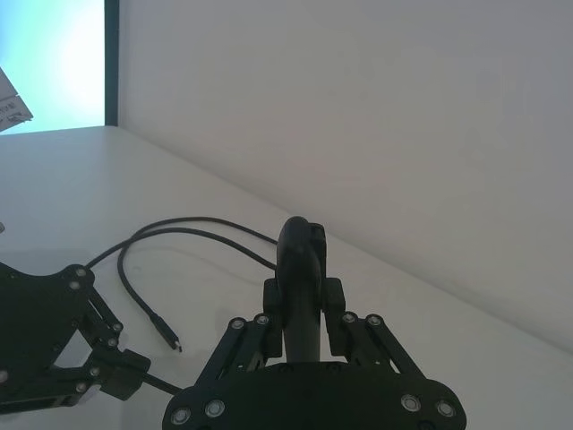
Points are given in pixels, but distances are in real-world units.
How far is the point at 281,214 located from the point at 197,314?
0.685 feet

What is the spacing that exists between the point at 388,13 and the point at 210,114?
0.308 meters

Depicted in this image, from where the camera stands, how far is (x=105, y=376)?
0.619ft

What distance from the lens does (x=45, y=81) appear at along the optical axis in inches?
30.63

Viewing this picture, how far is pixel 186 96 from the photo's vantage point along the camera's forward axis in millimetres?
598

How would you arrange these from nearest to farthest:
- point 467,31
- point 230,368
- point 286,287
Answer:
1. point 230,368
2. point 286,287
3. point 467,31

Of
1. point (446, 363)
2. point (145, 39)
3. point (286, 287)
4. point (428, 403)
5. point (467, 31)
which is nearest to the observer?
point (428, 403)

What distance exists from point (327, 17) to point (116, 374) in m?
0.427

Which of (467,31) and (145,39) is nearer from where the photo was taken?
(467,31)

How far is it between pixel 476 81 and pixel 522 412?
30.4 centimetres

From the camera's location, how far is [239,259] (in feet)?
1.126

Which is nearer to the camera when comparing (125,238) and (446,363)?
(446,363)

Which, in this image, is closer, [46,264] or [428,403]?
[428,403]

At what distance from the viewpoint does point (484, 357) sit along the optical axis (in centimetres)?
29.9

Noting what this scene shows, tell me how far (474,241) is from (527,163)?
10.1 centimetres

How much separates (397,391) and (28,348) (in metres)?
0.176

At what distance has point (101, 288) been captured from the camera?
0.953 ft

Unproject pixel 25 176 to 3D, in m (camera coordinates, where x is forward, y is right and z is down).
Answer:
(0.423, -0.315, -0.047)

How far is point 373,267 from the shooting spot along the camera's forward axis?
37.0 cm

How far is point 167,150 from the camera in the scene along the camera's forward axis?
63.2 cm

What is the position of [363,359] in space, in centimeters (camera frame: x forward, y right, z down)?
(12.8, 2.9, 5.3)

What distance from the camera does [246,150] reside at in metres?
0.557

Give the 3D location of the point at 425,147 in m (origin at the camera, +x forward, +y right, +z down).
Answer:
(0.407, 0.162, -0.079)
